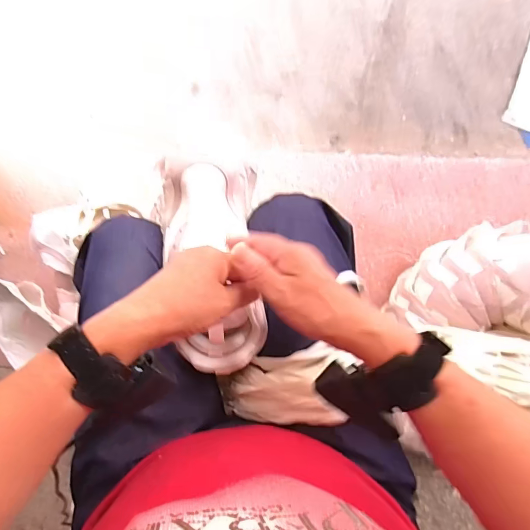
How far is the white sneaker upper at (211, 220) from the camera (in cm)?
43.6
